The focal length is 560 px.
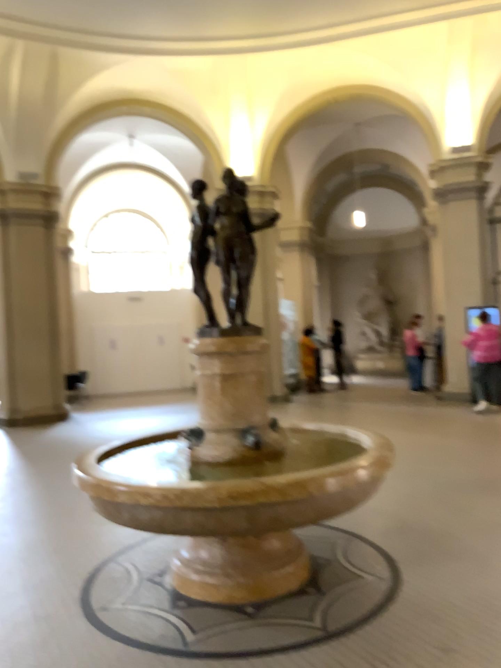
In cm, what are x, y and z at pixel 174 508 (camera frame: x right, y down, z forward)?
(-37, 85, 271)

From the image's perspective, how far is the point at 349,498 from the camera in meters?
2.84

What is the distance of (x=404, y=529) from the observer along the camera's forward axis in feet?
13.5

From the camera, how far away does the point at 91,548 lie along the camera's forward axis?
13.5ft

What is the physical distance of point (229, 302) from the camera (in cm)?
358

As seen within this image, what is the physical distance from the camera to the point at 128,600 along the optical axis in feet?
10.7

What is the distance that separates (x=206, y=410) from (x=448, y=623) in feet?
5.68

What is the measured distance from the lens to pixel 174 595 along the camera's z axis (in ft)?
10.8

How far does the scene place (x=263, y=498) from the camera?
269 centimetres

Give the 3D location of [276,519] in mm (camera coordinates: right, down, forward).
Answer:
(121, 903, 2721)

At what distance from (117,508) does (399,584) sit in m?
1.67

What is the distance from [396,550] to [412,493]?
1.18m

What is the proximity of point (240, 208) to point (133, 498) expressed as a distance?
1799mm

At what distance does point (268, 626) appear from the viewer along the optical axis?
289 cm

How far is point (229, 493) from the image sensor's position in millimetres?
2666

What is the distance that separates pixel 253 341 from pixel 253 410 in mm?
419

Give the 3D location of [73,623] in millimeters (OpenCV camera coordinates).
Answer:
(-961, 1570, 3039)
